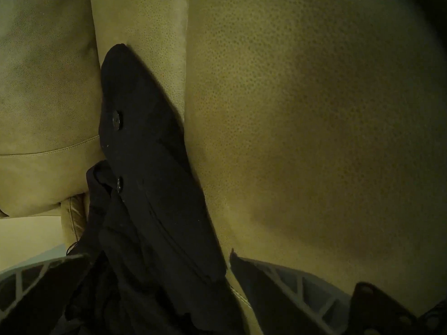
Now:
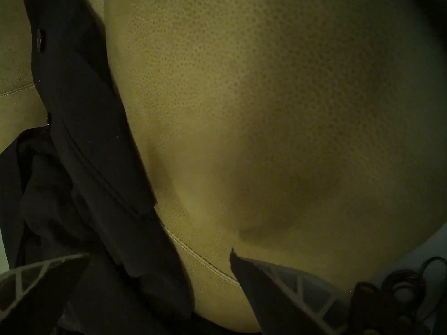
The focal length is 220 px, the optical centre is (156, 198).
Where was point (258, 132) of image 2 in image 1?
[334, 247]
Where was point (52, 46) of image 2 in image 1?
[132, 132]
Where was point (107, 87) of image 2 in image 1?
[189, 177]
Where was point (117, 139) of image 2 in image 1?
[197, 220]
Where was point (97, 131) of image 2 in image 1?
[180, 213]
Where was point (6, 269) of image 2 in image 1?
hidden
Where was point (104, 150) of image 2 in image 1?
[185, 229]
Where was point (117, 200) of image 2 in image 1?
[194, 268]
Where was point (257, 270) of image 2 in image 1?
on the gripper
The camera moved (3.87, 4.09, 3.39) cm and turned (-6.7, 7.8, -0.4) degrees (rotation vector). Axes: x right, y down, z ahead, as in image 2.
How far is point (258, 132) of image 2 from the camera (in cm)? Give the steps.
In image 1: (334, 247)
Lens distortion: too large to triangulate
Estimated depth ≈ 8.8 cm
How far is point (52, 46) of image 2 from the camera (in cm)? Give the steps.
In image 1: (132, 132)
Lens distortion: too large to triangulate
Estimated depth ≈ 17.6 cm
